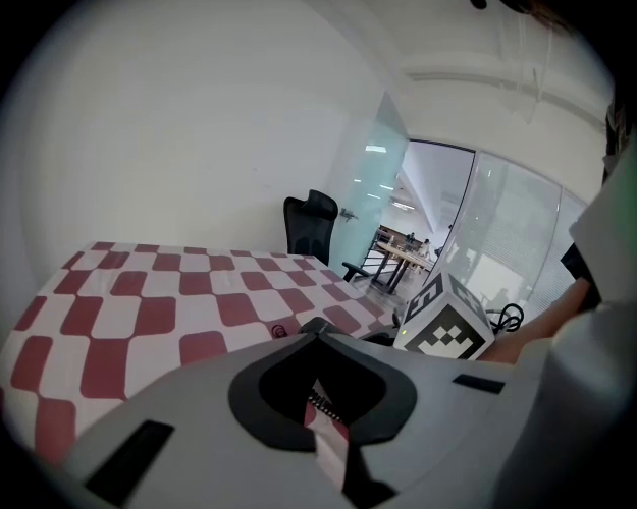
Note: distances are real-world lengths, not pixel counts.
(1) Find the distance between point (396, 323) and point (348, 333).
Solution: 15.4 cm
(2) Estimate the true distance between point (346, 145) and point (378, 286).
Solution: 253.5 cm
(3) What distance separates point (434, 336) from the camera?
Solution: 9.8 cm
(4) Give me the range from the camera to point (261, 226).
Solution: 105.9 cm
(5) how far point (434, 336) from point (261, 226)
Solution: 111.8 cm
